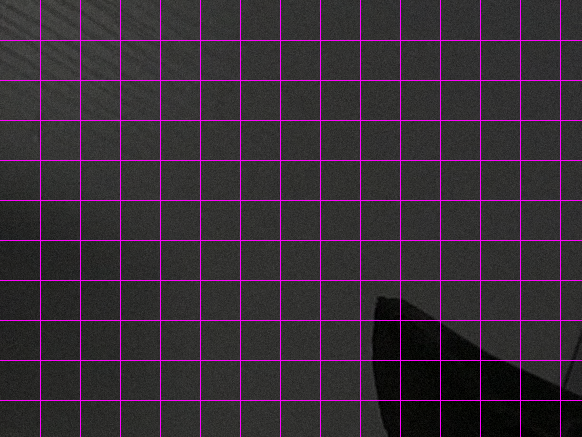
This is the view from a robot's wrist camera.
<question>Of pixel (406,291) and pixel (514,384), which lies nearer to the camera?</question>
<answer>Pixel (514,384).</answer>
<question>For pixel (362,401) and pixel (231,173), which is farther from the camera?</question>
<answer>Pixel (362,401).</answer>
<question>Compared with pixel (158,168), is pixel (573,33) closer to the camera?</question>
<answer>No.</answer>
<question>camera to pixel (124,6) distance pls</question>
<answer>0.229 m.</answer>
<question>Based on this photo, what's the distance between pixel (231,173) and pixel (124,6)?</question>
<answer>0.068 m.</answer>
